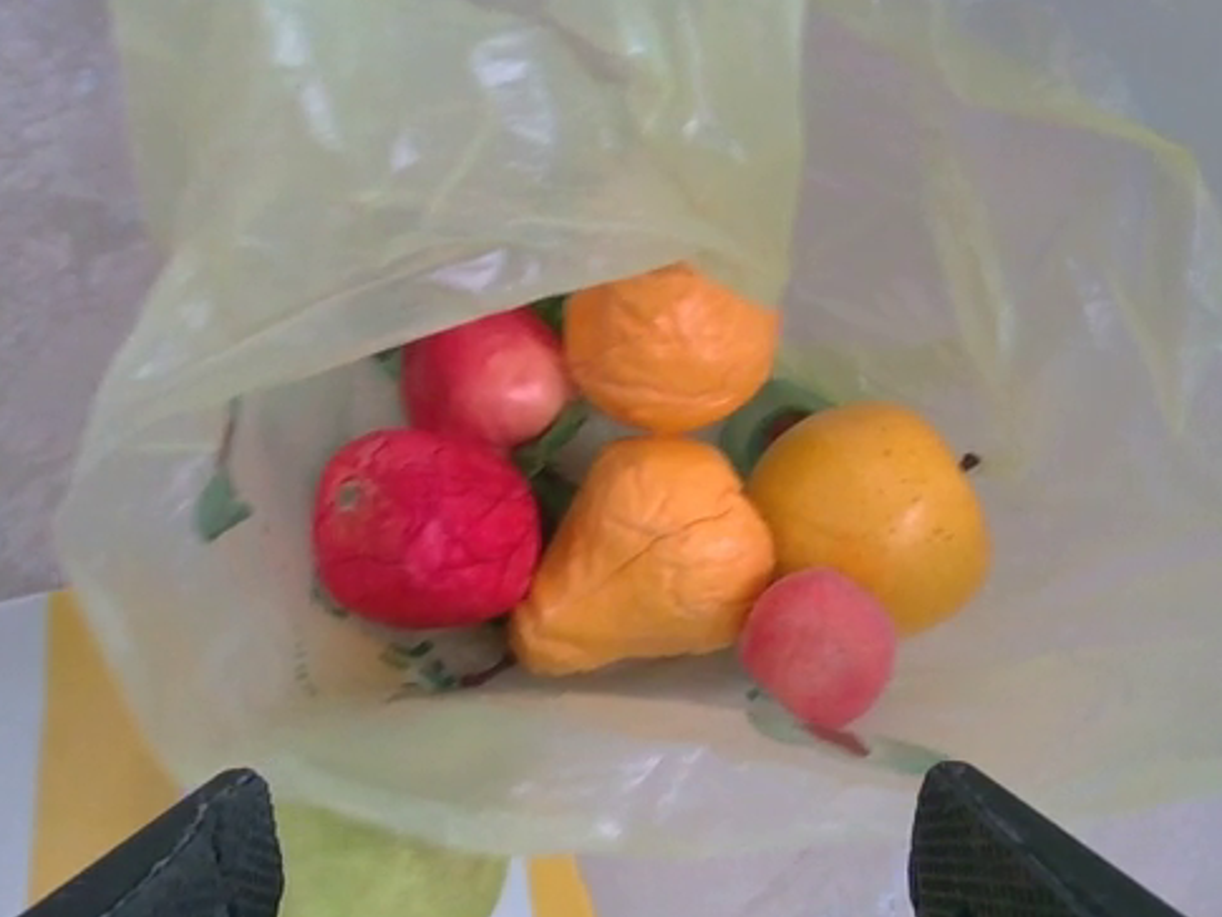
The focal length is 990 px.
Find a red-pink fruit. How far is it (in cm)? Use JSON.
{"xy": [820, 638], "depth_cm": 26.8}
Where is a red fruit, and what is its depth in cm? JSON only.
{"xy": [427, 525], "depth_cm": 26.3}
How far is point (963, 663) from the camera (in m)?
0.331
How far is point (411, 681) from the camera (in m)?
0.290
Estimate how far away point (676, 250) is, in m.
0.196
